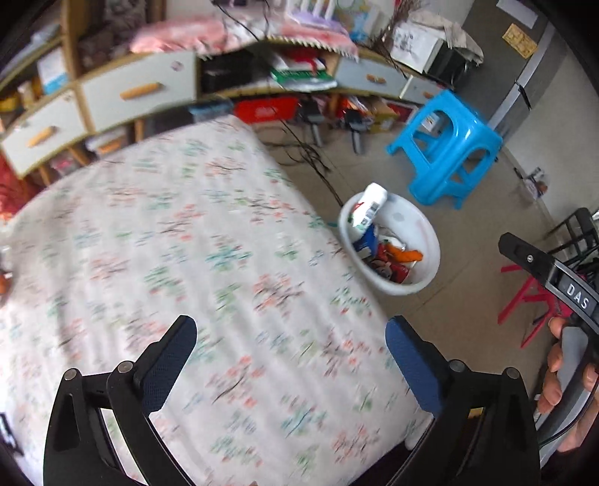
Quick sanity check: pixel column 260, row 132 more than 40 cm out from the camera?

yes

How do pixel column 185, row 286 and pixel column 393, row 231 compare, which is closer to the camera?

pixel column 185, row 286

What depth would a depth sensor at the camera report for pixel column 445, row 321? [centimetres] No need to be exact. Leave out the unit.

68

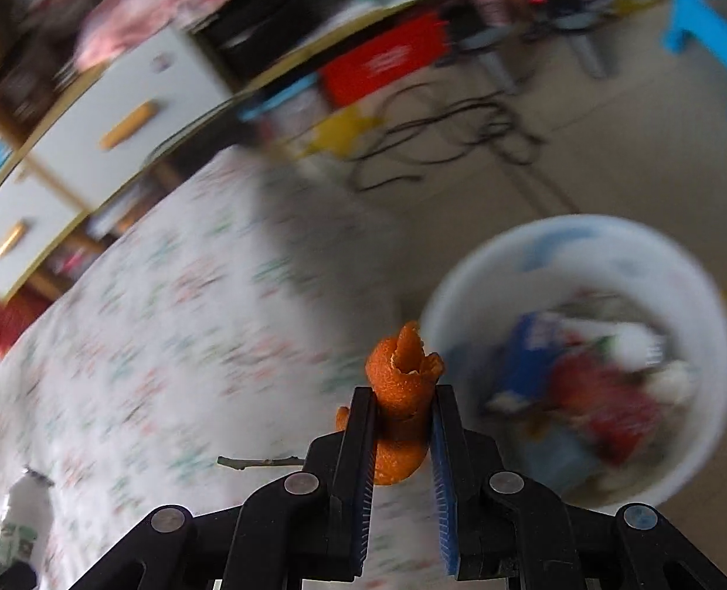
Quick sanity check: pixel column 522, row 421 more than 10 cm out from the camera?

yes

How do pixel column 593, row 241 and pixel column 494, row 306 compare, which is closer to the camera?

pixel column 593, row 241

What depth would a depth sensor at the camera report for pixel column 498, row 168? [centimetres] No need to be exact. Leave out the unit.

60

